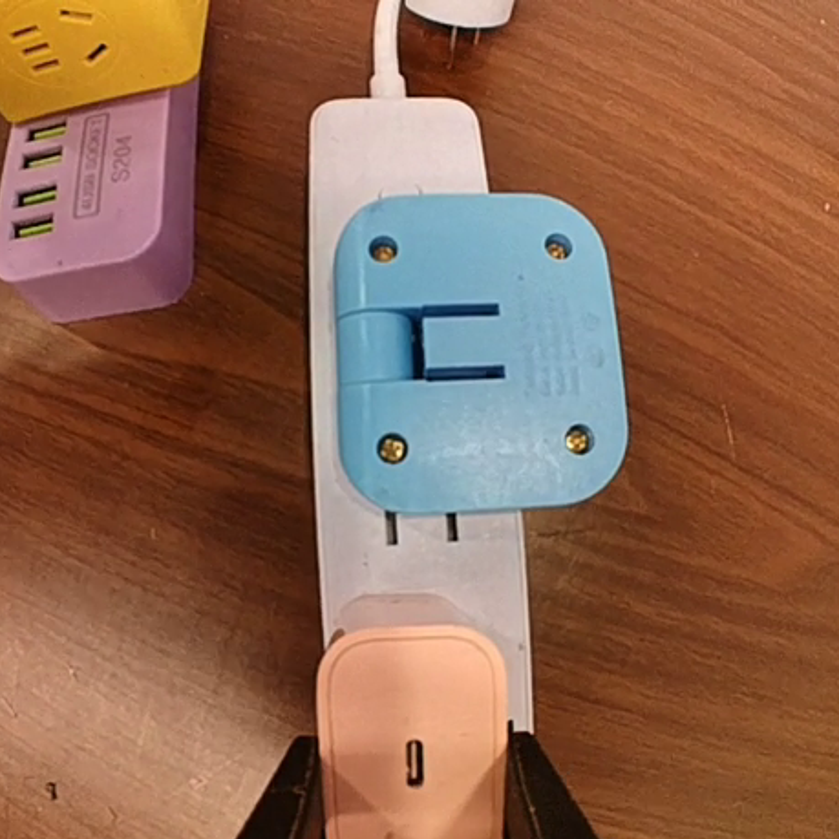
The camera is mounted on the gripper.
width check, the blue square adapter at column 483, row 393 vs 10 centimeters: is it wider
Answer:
No
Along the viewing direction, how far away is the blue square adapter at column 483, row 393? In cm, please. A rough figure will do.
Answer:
12 centimeters
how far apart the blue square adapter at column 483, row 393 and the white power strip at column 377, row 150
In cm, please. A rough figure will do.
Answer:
7 centimeters
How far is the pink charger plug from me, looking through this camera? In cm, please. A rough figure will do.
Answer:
13 centimeters
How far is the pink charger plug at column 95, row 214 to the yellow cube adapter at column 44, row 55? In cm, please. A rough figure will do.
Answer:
4 centimeters
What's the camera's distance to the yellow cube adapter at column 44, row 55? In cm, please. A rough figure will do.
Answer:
11 centimeters
